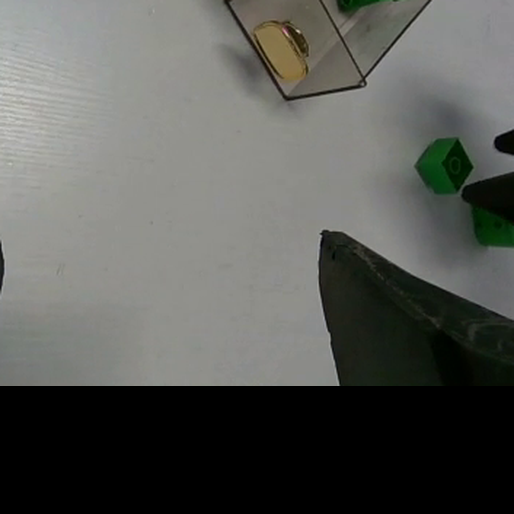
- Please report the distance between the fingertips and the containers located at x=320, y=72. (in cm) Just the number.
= 22.4
